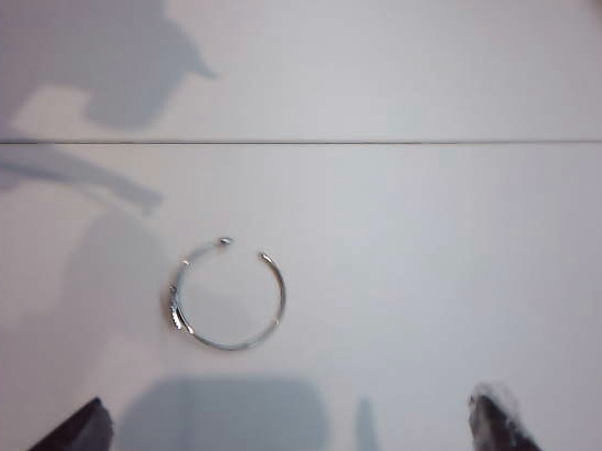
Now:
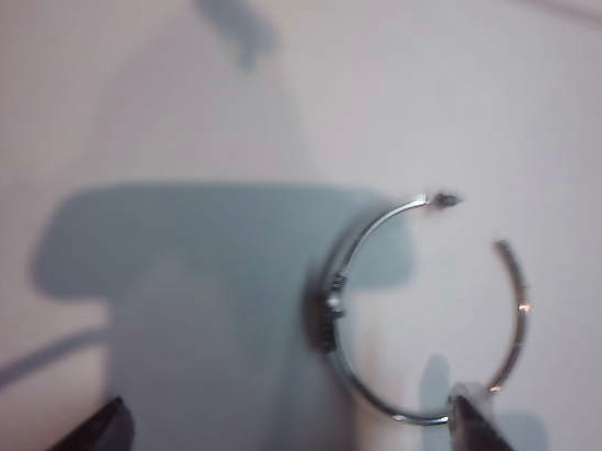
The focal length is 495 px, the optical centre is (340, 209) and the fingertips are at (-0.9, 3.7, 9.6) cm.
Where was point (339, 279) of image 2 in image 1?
[173, 287]
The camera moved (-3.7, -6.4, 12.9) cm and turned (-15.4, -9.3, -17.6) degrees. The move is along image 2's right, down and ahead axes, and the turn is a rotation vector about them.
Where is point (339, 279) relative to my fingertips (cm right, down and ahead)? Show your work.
In image 1: (173, 287)
Lens distortion: small
Corrected for the turn = (173, 287) rotated by (15.4, 9.3, 17.6) degrees = (262, 114)
Parallax in y = 114 - 279 = -165 px
Pixels from centre = 114 - 209 = -95 px
Depth = (focal length * move down - pixels from centre * move ahead) / parallax = (495 * (-6.4) - (-95) * 12.9) / (-165) = (-3168 - (-1225.5)) / (-165) = -1942.5 / (-165) = 11.8 cm
Right of the camera = (x - centre x) * depth / focal length = (339 - 340) * 11.8 / 495 = 0.0 cm
Down from the camera = (y - centre y) * depth / focal length = (279 - 209) * 11.8 / 495 = 1.7 cm
From the fingertips = (right, down, depth) - fingertips = (0.0, 1.7, 11.8) - (-0.9, 3.7, 9.6) = (0.9, -2.0, 2.2) cm
If I closed now, would that point be between the fingertips? no
